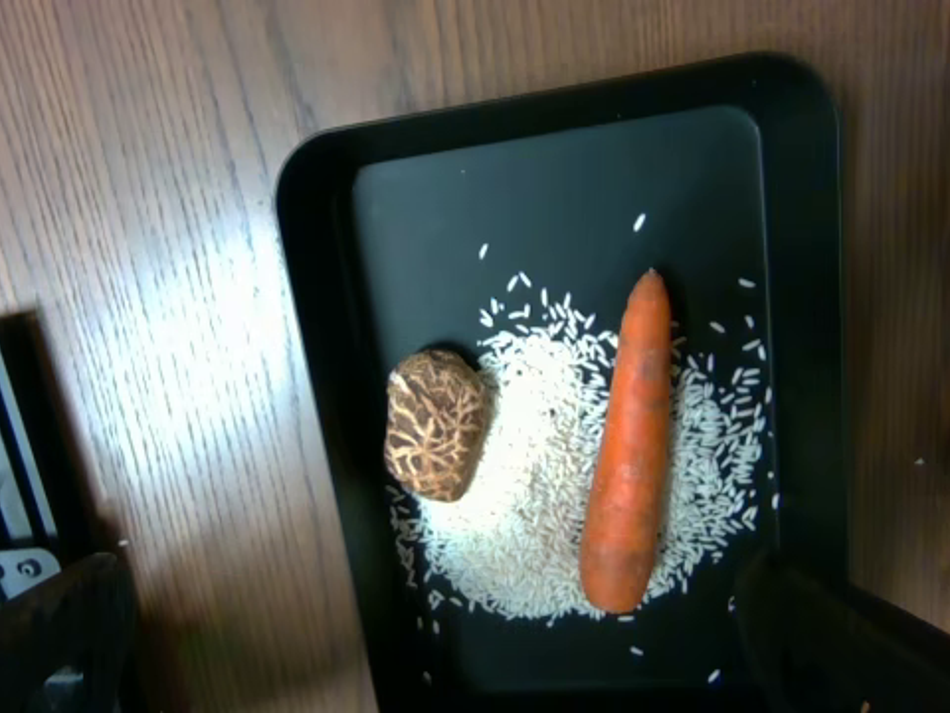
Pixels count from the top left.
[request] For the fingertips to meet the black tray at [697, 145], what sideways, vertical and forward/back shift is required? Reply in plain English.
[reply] Looks like 3.8 in right, 1.5 in up and 7.0 in forward.
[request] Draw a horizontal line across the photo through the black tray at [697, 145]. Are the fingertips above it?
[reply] No.
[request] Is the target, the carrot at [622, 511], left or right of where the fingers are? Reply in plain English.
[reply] right
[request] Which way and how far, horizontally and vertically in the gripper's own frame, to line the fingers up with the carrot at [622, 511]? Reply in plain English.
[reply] To center the carrot at [622, 511] on the tool axis, the gripper moves 2.9 in right and 3.6 in down.
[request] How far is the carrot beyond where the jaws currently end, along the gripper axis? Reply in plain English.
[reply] 5.0 in more.
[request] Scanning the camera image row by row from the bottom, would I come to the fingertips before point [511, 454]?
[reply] Yes.
